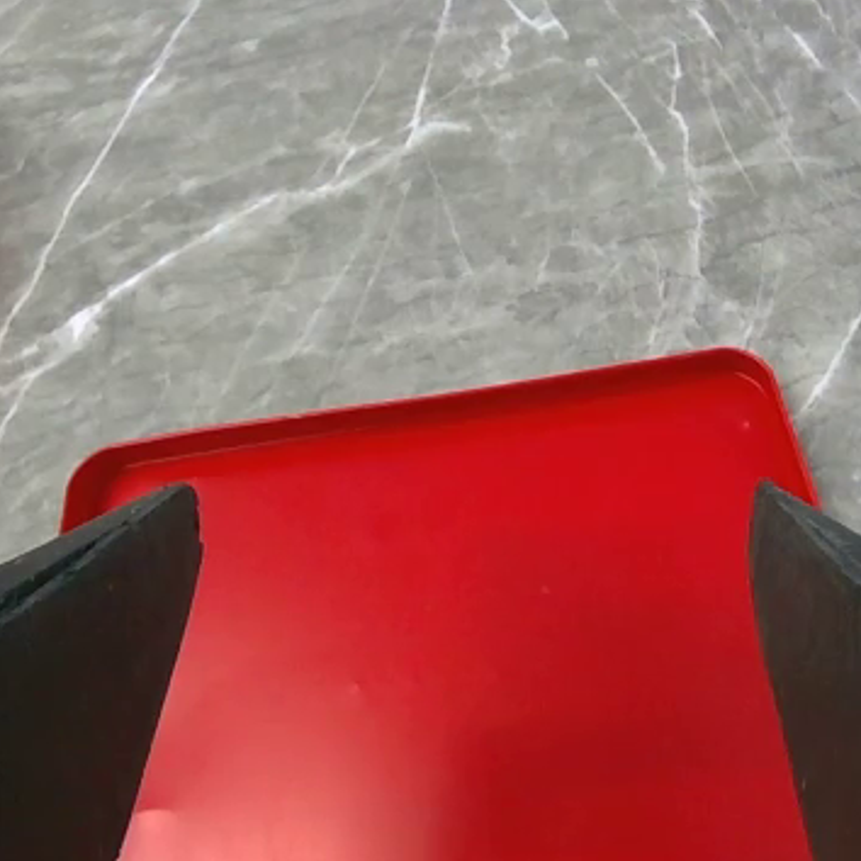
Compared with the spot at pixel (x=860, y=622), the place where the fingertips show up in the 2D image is higher.
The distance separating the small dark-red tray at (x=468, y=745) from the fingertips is 4 inches.
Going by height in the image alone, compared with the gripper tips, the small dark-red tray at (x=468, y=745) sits lower.
